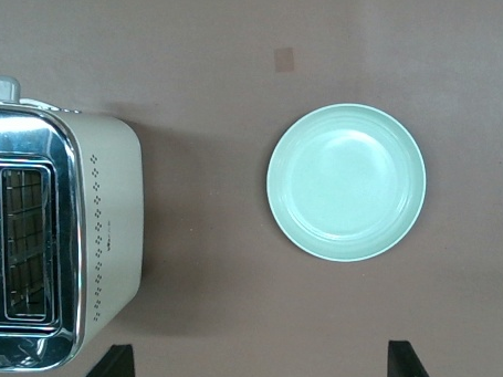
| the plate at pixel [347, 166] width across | 199 millimetres |
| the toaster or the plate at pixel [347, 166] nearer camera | the toaster |
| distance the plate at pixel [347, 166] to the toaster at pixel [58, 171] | 328 millimetres |
